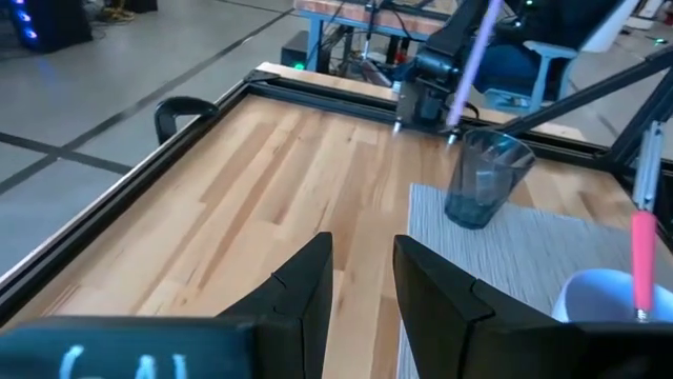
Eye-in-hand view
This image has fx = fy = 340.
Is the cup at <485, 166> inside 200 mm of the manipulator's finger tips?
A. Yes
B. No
B. No
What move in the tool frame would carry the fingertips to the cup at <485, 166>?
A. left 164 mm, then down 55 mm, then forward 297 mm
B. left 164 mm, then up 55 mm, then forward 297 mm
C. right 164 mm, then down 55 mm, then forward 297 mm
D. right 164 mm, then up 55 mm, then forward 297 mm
C. right 164 mm, then down 55 mm, then forward 297 mm
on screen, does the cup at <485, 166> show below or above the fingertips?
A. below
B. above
B. above
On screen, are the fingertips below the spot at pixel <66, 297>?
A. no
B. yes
A. no
